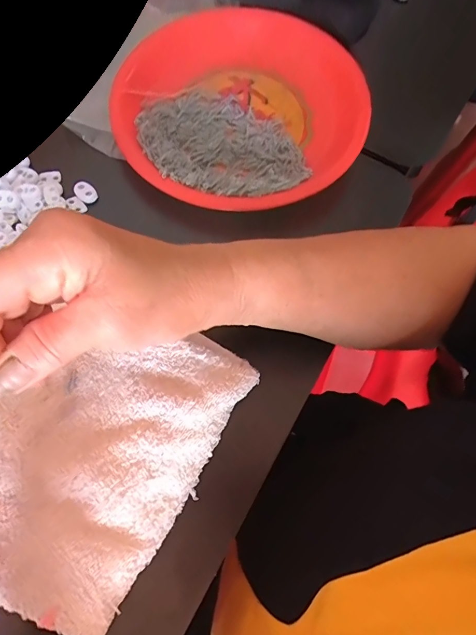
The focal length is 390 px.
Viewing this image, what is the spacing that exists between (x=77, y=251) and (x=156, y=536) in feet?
0.563

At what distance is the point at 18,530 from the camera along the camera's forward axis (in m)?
0.220

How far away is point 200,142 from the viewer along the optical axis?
1.192 feet

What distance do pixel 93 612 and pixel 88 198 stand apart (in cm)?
30.1

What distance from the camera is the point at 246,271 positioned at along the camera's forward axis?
20.9 cm

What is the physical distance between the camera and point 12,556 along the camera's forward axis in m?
0.212

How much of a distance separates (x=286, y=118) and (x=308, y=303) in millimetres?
235

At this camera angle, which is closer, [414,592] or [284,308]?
[414,592]

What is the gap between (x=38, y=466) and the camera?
9.10 inches

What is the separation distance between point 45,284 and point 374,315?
197 millimetres

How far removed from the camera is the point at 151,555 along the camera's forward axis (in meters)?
0.222

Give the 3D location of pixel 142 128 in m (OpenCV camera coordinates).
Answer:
(-0.086, -0.168, 0.358)

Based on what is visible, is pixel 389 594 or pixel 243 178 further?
pixel 243 178

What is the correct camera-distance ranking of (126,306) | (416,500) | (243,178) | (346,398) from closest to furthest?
(126,306)
(416,500)
(243,178)
(346,398)

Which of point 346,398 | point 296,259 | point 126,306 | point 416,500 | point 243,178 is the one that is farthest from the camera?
point 346,398

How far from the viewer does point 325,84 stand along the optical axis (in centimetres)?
37.8

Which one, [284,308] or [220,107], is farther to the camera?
[220,107]

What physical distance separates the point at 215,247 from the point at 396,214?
0.308 meters

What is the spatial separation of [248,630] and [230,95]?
1.449 feet

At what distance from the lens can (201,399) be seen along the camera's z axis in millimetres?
250

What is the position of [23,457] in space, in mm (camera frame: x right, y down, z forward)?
(-134, 87, 234)

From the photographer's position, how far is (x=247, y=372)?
10.65 inches

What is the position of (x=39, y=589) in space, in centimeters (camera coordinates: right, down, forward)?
(-11.1, 15.2, 20.6)
